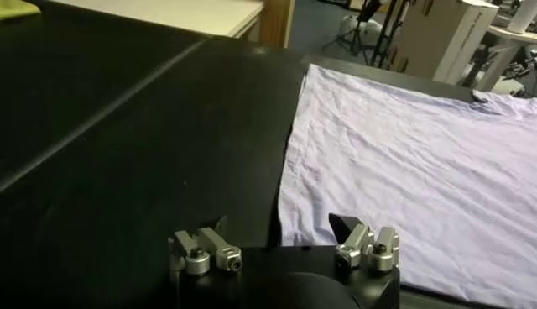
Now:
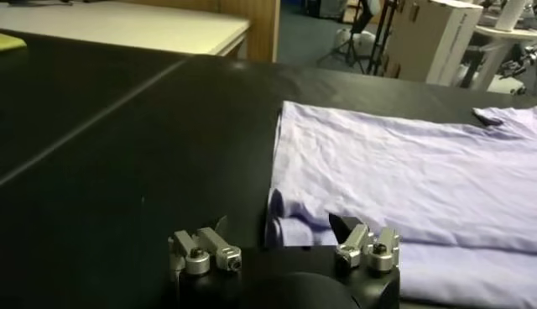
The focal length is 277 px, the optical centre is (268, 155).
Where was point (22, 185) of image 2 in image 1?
[65, 159]
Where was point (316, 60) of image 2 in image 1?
[321, 46]
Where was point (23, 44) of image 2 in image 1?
[38, 11]
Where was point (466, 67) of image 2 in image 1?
[470, 65]
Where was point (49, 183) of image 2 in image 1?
[91, 159]
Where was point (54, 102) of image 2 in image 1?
[80, 77]
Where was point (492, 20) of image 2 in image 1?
[505, 21]
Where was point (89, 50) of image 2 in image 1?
[107, 23]
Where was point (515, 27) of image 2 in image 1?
[527, 29]
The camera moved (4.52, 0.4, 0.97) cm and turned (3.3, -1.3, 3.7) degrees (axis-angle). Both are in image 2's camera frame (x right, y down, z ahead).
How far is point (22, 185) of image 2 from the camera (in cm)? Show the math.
Match in image 1: (65, 159)
Lens distortion: small
Without the rotation = (65, 159) rotated by (-3.3, 1.3, -3.7) degrees = (75, 188)
Parallax in x = 75 - 22 = 53 px
Pixels from centre = 75 - 268 = -193 px
Depth = (focal length · move right - pixels from centre · move ahead) / parallax = (277 · 4.52 - (-193) · 0.97) / 53 = (1252.04 - (-187.21)) / 53 = 1439.25 / 53 = 27.2 cm
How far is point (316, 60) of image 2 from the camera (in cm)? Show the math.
Match in image 1: (321, 46)
Lens distortion: small
Without the rotation = (321, 46) rotated by (-3.3, 1.3, -3.7) degrees = (320, 60)
Parallax in x = 320 - 316 = 4 px, too small to triangulate
Depth by eye ≈ 335.9 cm
